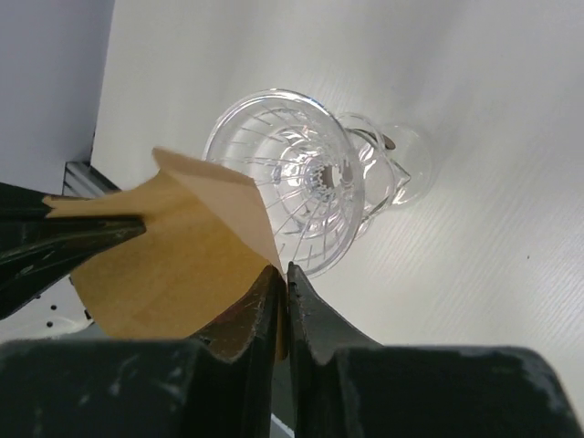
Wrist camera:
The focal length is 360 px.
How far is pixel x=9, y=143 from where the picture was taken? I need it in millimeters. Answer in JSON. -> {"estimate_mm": 595}
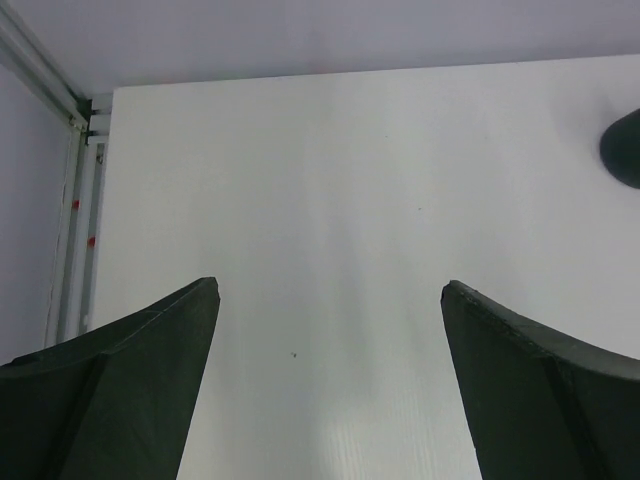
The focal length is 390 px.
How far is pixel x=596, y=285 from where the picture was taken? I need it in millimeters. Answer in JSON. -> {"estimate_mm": 385}
